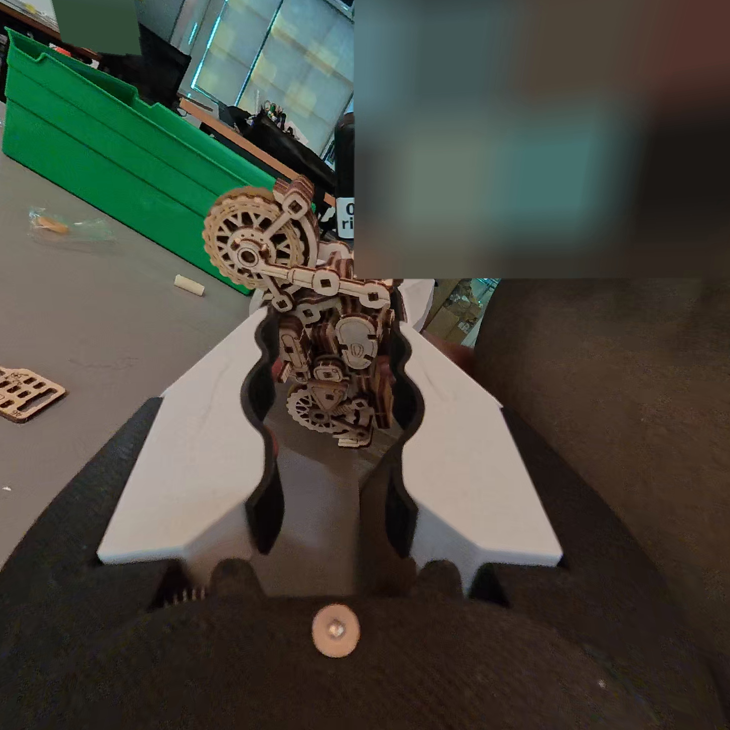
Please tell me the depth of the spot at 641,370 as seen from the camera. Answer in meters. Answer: Maybe 0.204 meters.
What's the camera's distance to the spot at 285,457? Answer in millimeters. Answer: 247 millimeters from the camera.
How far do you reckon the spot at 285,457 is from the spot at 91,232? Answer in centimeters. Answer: Approximately 25.5 centimeters.
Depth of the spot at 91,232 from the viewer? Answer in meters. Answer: 0.319 meters.
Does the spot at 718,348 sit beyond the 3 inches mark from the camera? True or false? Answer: true
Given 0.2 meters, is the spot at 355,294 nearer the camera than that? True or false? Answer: true
